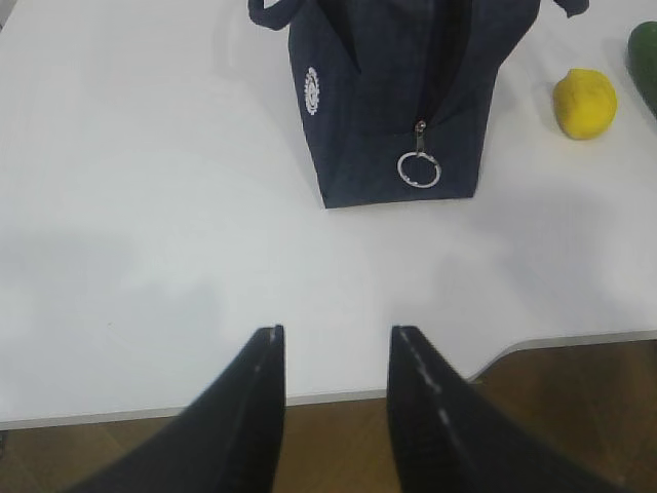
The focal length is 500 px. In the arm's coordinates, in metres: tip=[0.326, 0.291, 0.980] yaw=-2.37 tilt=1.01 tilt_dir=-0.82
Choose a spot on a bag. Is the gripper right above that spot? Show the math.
Bag: at (395, 76)
Spot straight below the gripper: below the image
Gap right in the image ≈ 0.039 m
Gap up in the image ≈ 0.216 m
Image right, in the arm's axes = (cos(yaw), sin(yaw)) = (cos(-2.37), sin(-2.37)) = (-0.717, -0.697)
Image up, in the arm's axes = (-sin(yaw), cos(yaw)) = (0.697, -0.717)
Move = gap right × image right + gap up × image up = 0.039 × (-0.717, -0.697) + 0.216 × (0.697, -0.717) = (0.123, -0.182) m
Goal = tip + move = (0.326, 0.291) + (0.123, -0.182) = (0.449, 0.109) m
Length of the move = √(0.123² + (-0.182)²) = 0.220 m
Lined up (within 0.02 m)? 0.220 ≥ 0.02, so no
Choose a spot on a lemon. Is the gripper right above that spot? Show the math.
Lemon: at (585, 97)
Spot straight below the gripper: below the image
Gap right in the image ≈ 0.218 m
Gap up in the image ≈ 0.307 m
Image right, in the arm's axes = (cos(yaw), sin(yaw)) = (cos(-2.37), sin(-2.37)) = (-0.717, -0.697)
Image up, in the arm's axes = (-sin(yaw), cos(yaw)) = (0.697, -0.717)
Move = gap right × image right + gap up × image up = 0.218 × (-0.717, -0.697) + 0.307 × (0.697, -0.717) = (0.058, -0.372) m
Goal = tip + move = (0.326, 0.291) + (0.058, -0.372) = (0.384, -0.081) m
Length of the move = √(0.058² + (-0.372)²) = 0.376 m
Lined up (within 0.02 m)? 0.376 ≥ 0.02, so no
